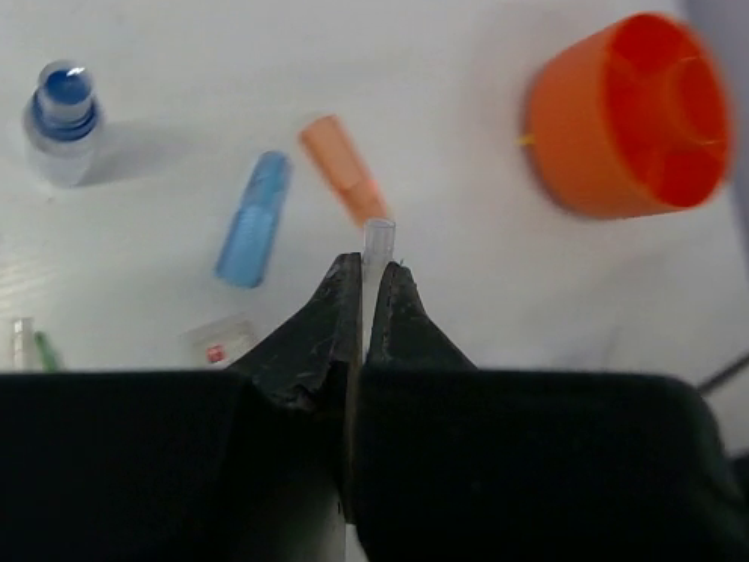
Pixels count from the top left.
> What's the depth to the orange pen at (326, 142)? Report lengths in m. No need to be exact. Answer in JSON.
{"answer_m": 0.38}
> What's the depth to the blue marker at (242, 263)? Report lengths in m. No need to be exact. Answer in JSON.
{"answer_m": 0.34}
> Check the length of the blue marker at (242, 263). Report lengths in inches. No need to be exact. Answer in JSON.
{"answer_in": 3}
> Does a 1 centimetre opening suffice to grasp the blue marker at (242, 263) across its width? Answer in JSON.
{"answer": false}
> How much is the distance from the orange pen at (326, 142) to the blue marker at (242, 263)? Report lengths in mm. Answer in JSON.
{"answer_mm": 95}
